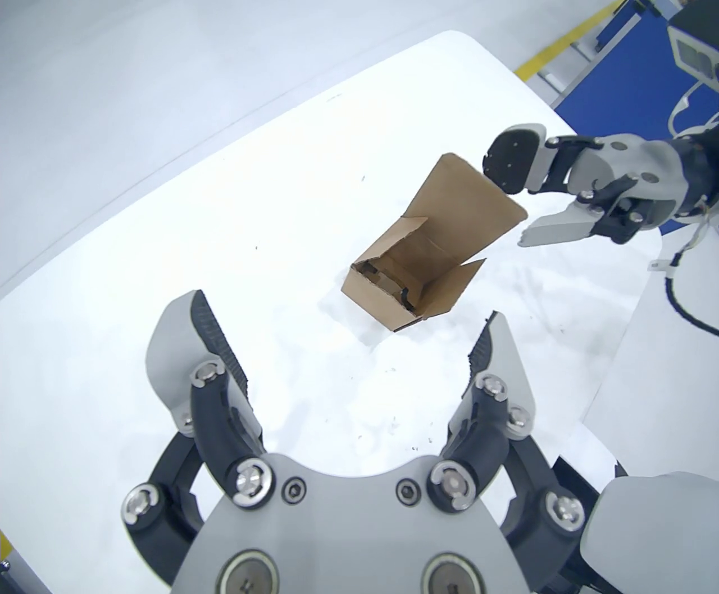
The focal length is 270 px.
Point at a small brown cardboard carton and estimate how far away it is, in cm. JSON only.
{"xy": [410, 277], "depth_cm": 34.6}
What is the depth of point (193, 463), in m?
0.079
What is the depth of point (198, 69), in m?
1.205
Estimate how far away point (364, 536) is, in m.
0.051
